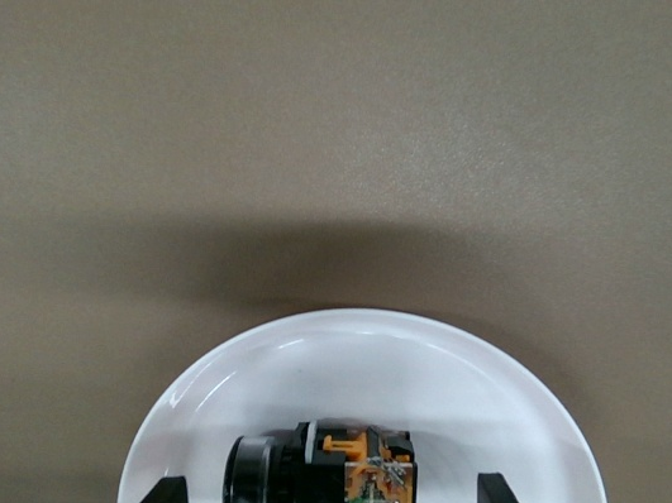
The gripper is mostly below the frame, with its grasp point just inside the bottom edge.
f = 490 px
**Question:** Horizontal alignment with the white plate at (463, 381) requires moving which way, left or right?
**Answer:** right

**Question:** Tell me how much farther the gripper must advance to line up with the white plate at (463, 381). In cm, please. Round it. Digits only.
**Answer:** 2

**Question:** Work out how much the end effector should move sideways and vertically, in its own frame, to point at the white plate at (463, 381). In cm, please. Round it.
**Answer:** 5 to the right, 3 up

